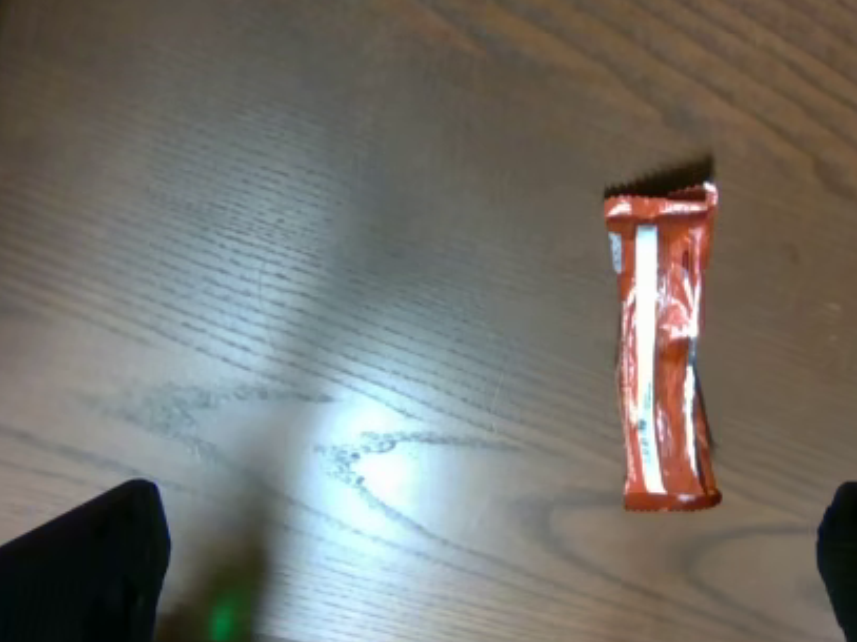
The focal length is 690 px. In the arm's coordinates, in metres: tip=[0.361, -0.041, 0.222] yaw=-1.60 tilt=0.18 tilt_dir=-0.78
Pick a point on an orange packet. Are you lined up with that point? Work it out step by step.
Orange packet: at (658, 224)
Spot straight below the gripper: (426, 192)
Offset right in the picture ≈ 0.104 m
Offset up in the picture ≈ -0.013 m
Picture right, in the arm's axes = (cos(yaw), sin(yaw)) = (cos(-1.60), sin(-1.60)) = (-0.029, -1.000)
Picture up, in the arm's axes = (-sin(yaw), cos(yaw)) = (1.000, -0.029)
Move = offset right × picture right + offset up × picture up = 0.104 × (-0.029, -1.000) + (-0.013) × (1.000, -0.029) = (-0.016, -0.104) m
Goal = tip + move = (0.361, -0.041) + (-0.016, -0.104) = (0.345, -0.145) m
Distance to move = √((-0.016)² + (-0.104)²) = 0.105 m
Lined up (within 0.02 m)? 0.105 ≥ 0.02, so no
